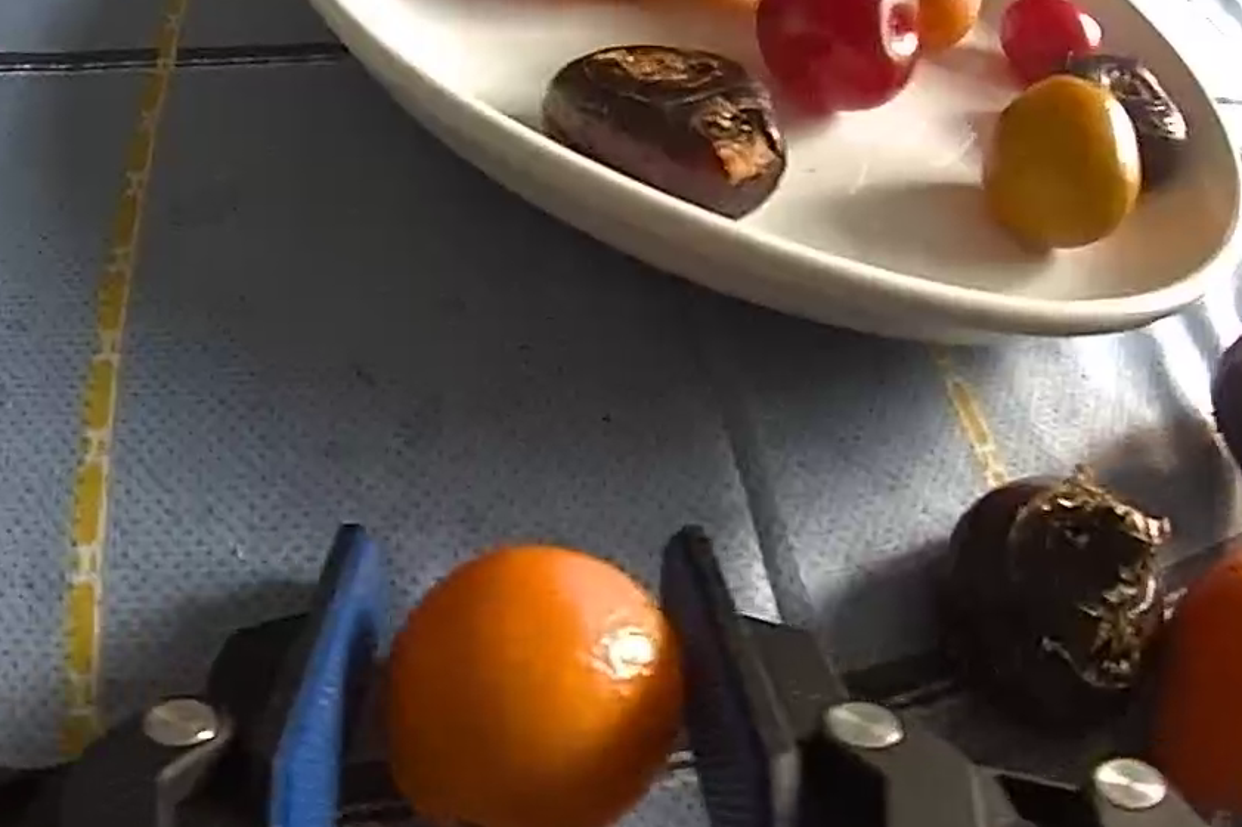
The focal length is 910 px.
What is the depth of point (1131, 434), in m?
0.163
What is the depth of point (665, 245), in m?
0.134
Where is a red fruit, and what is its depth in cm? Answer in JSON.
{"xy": [839, 9], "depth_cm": 18.0}
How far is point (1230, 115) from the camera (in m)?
0.277
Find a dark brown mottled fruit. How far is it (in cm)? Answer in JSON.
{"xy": [683, 121], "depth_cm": 15.0}
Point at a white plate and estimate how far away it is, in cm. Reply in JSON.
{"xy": [880, 235], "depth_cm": 17.7}
